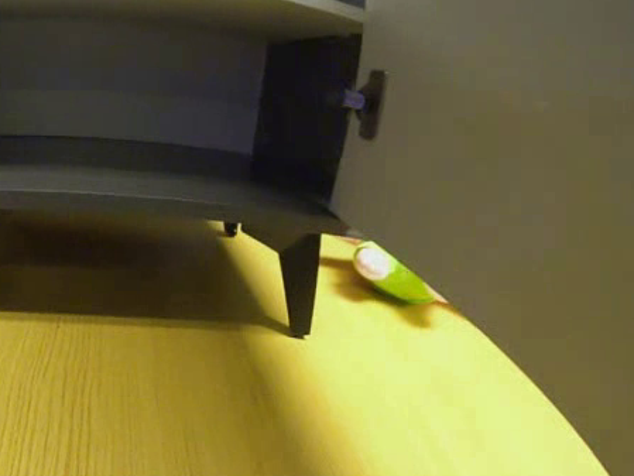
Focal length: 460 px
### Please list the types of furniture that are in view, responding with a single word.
Cabinet

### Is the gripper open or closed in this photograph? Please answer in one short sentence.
The gripper is not visible in the photograph, so its state cannot be determined.

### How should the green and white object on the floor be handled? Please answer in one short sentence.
It should be grasped gently, without striking the nearby furniture leg or door.

### what depth is the grey cabinet at (115, 88) at
approximately 49.0 cm

### I need the actual distance from the grey cabinet at (115, 88) to the small green plush toy at (394, 274), not the on-screen one.
approximately 40.9 cm

### Identify the one closer to the camera: the spot at pixel (253, 10) or the small green plush toy at (394, 274).
the spot at pixel (253, 10)

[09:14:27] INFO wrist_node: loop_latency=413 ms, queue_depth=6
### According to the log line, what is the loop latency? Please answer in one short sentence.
The loop latency is 413 ms.

### how much further back is the spot at pixel (271, 92) compared to the spot at pixel (202, 283)
approximately 6.9 cm

